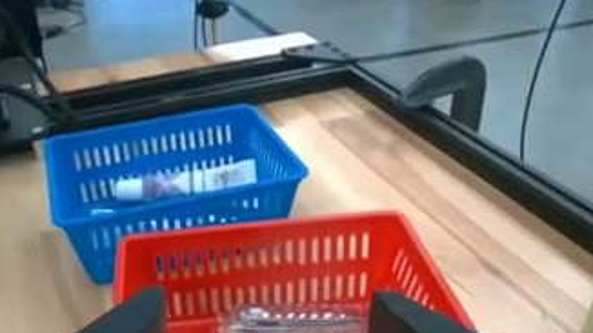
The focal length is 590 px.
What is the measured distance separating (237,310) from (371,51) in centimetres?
301.3

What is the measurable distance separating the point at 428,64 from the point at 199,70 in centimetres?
264.4

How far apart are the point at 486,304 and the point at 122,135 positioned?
262mm

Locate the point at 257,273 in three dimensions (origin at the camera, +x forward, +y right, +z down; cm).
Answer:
(32.0, -2.2, 5.9)

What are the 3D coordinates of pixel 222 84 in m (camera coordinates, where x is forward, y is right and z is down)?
(0.580, -0.074, -0.079)

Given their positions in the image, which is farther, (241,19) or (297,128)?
(241,19)

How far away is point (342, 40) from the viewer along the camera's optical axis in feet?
11.045

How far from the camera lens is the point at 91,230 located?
12.73 inches

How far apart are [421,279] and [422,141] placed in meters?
0.245

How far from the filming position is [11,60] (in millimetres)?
614

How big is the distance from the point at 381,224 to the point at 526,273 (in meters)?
0.113

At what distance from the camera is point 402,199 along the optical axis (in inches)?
17.51

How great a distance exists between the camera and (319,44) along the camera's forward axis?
2.172 ft

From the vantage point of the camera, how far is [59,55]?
3178 millimetres

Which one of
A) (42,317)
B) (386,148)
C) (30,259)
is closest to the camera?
(42,317)

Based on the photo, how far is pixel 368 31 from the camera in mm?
3488

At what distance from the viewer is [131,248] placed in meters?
0.294

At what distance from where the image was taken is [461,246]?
396 mm

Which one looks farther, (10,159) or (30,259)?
(10,159)

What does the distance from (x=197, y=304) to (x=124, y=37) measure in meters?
3.353

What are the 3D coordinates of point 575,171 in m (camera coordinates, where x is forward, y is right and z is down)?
(2.212, 0.969, 0.025)

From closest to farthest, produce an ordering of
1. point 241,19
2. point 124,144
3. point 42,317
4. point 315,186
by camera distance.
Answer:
1. point 42,317
2. point 124,144
3. point 315,186
4. point 241,19
